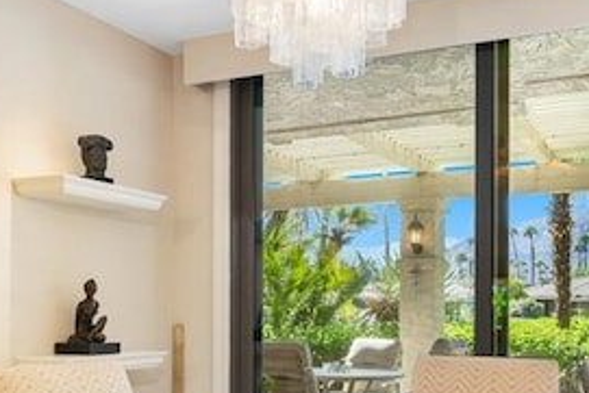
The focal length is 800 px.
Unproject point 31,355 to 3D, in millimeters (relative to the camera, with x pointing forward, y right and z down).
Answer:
(3072, -1020, 619)

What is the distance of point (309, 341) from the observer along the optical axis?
370cm

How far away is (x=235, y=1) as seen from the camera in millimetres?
2179

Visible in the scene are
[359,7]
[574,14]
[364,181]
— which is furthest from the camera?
[364,181]

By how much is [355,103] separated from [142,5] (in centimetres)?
102

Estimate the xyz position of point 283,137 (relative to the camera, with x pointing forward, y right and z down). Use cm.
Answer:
(389, -5, -27)

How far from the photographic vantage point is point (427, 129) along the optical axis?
3.54 meters

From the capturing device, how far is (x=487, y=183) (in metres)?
3.31

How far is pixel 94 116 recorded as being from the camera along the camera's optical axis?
353cm

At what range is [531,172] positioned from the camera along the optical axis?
329cm

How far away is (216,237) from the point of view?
383 centimetres

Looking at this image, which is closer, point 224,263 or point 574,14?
point 574,14

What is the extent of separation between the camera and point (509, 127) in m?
3.35

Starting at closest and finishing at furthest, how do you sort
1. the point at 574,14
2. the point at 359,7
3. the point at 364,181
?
the point at 359,7 < the point at 574,14 < the point at 364,181

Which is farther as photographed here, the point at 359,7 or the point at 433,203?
the point at 433,203

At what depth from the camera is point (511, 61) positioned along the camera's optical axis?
11.1 ft

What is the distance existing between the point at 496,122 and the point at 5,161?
1950 millimetres

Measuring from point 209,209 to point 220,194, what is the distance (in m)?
0.10

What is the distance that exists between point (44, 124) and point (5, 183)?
33cm

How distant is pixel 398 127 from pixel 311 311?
0.94 meters

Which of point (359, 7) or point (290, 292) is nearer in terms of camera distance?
point (359, 7)

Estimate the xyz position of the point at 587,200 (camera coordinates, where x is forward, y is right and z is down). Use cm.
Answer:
(319, 118, 2)

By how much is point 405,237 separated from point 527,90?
31.3 inches
